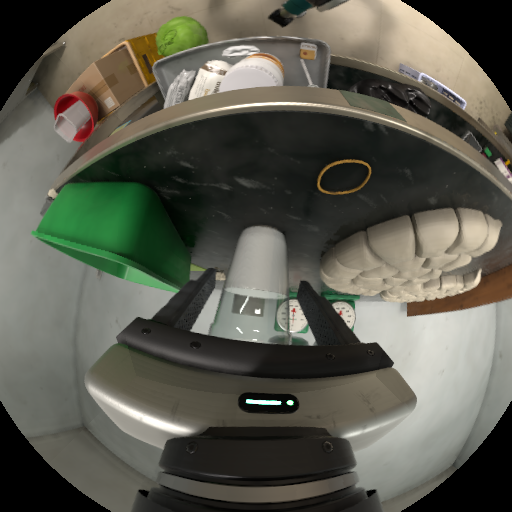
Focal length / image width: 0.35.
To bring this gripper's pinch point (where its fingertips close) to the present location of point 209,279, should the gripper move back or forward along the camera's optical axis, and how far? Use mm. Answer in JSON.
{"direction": "back", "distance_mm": 36}

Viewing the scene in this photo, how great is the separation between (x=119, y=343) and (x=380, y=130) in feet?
0.520

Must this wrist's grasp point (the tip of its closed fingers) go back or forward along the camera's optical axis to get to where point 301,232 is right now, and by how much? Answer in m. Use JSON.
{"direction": "back", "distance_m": 0.019}

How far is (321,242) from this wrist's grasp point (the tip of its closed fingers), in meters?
0.091

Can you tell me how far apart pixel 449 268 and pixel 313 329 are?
0.214m

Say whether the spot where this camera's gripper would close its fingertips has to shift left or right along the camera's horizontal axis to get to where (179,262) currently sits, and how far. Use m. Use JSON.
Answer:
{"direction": "left", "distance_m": 0.111}

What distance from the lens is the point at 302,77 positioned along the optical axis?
0.817 ft

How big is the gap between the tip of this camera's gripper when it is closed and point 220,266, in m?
0.187

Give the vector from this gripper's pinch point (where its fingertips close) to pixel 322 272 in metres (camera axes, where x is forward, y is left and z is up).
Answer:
(0.043, -0.097, 0.009)

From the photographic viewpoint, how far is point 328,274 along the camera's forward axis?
228 mm

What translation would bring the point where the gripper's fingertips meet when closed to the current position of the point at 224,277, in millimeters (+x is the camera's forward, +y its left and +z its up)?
(217, 78, -19)

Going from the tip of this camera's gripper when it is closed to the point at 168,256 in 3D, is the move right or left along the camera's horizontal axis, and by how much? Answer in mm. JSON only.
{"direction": "left", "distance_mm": 103}

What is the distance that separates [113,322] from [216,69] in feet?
4.611

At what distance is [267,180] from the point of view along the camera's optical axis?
119 mm

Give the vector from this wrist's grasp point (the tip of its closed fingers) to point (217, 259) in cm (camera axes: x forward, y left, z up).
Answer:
(12.2, 7.4, 2.7)

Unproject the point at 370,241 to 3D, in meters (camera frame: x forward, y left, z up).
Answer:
(0.146, -0.110, 0.014)

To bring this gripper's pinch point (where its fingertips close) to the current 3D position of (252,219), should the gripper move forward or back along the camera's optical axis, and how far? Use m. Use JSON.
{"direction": "back", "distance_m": 0.031}

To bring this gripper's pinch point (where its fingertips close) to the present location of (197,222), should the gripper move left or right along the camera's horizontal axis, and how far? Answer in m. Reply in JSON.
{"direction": "left", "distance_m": 0.069}

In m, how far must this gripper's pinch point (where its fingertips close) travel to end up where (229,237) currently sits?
0.070

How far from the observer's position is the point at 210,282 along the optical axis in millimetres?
174
